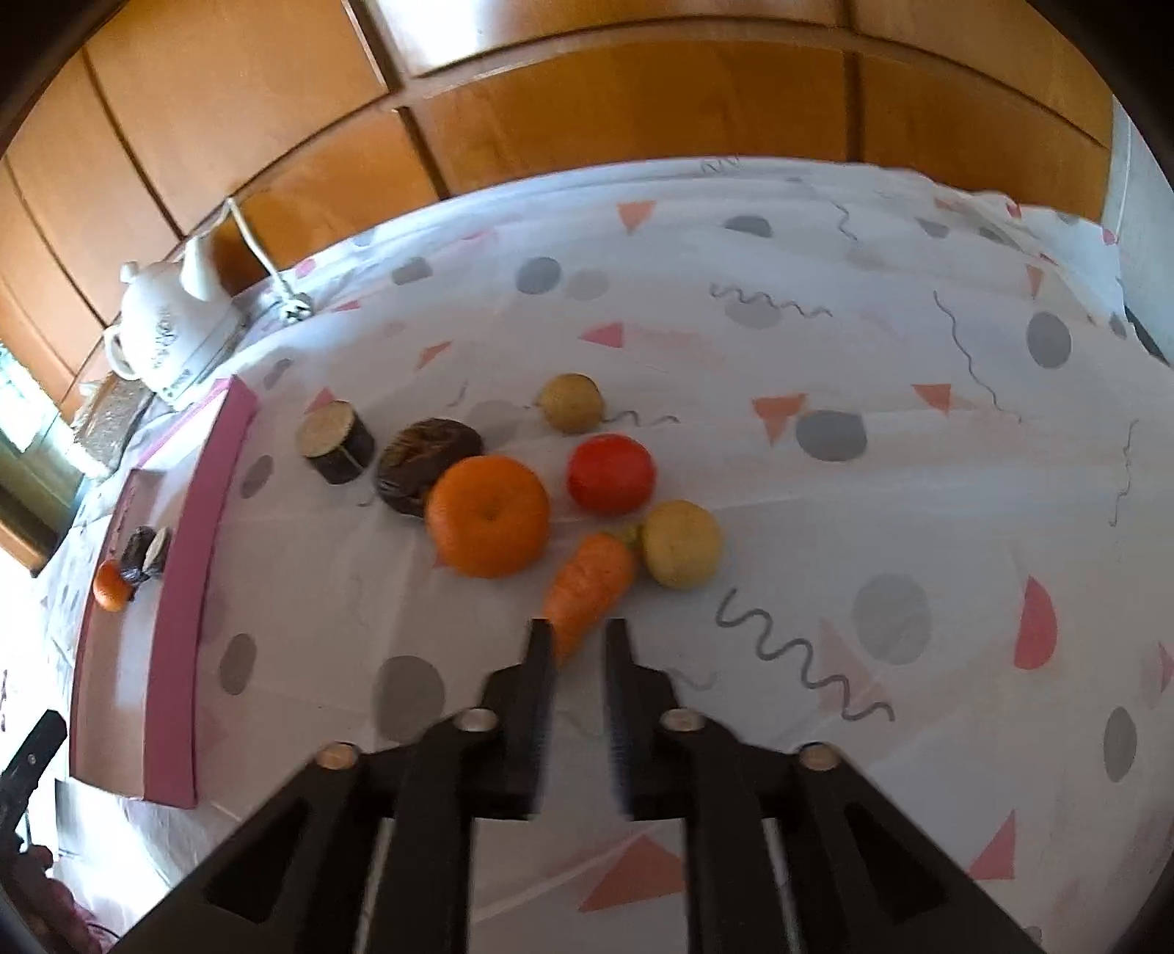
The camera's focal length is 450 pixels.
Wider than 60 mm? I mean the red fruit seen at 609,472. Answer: Nope.
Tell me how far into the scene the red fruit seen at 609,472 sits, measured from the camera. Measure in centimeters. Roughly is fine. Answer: 15 cm.
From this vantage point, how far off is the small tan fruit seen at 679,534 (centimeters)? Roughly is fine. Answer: 13 cm.
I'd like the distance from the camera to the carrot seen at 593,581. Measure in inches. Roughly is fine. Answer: 5 in.
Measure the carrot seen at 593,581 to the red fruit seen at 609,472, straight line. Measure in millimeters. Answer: 39 mm.
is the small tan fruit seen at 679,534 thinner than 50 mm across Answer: Yep.
